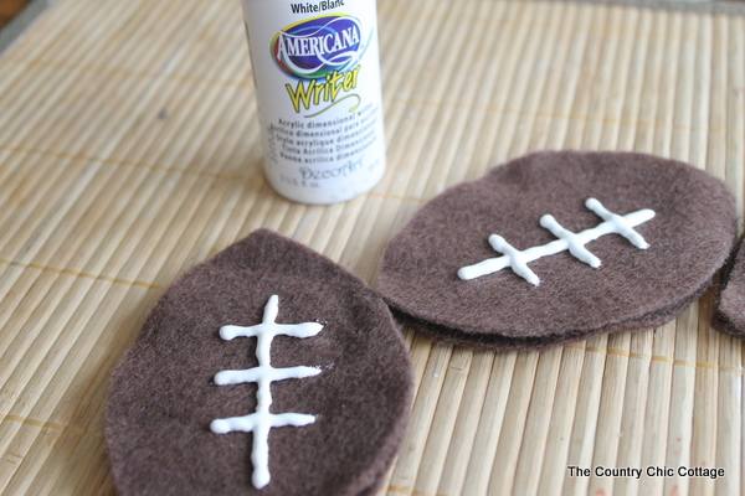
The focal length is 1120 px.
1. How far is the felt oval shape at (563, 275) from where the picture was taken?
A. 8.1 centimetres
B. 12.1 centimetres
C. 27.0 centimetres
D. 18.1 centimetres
C
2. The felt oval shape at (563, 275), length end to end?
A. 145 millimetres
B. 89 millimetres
B
